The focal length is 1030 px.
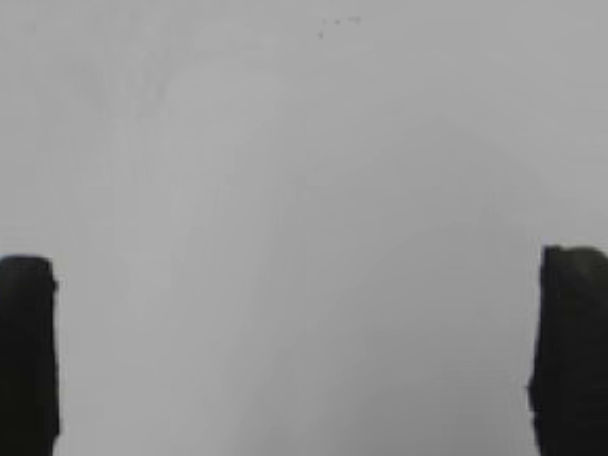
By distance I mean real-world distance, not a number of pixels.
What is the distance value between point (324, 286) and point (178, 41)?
131 millimetres

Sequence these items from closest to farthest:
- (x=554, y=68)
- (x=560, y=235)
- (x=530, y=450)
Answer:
1. (x=530, y=450)
2. (x=560, y=235)
3. (x=554, y=68)

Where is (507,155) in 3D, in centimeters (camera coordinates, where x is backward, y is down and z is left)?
(-41.2, -2.9, -8.1)

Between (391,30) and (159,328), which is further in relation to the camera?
(391,30)

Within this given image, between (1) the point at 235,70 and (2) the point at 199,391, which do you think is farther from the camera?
(1) the point at 235,70

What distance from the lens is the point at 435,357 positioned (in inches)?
14.56

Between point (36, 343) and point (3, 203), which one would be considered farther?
point (3, 203)

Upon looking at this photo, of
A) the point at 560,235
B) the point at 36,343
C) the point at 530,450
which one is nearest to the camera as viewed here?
the point at 36,343

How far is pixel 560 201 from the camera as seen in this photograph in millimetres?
402

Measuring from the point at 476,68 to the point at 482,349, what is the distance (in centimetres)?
12.6

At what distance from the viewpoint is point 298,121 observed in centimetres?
41.9

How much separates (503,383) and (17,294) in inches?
11.08

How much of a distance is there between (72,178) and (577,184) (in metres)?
0.197

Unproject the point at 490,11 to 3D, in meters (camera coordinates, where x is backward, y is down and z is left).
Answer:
(-0.450, -0.095, -0.083)

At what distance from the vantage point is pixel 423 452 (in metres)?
0.354

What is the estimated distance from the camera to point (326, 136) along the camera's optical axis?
0.415 meters

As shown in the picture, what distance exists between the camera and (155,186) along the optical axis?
402 mm

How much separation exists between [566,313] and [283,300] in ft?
0.897

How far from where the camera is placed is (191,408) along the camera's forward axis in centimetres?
36.0

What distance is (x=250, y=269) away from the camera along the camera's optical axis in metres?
0.386

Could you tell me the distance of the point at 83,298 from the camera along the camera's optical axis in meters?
0.379

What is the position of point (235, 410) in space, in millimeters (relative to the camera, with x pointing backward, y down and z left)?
(-359, 61, 23)

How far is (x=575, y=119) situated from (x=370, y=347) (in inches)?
5.23
